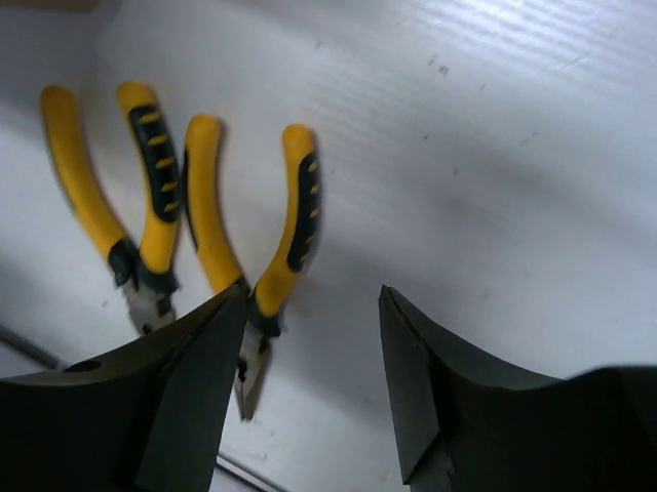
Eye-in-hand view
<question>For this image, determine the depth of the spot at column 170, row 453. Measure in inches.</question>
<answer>around 3.2 inches</answer>
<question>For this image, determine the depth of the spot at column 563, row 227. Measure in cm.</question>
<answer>around 14.3 centimetres</answer>
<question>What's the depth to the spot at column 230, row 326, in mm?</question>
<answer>around 129 millimetres</answer>
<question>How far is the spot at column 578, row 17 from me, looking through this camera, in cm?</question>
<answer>around 11.9 centimetres</answer>
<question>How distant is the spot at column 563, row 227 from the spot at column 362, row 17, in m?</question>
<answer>around 0.101 metres</answer>
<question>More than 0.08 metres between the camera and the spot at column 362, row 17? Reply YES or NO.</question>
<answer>YES</answer>
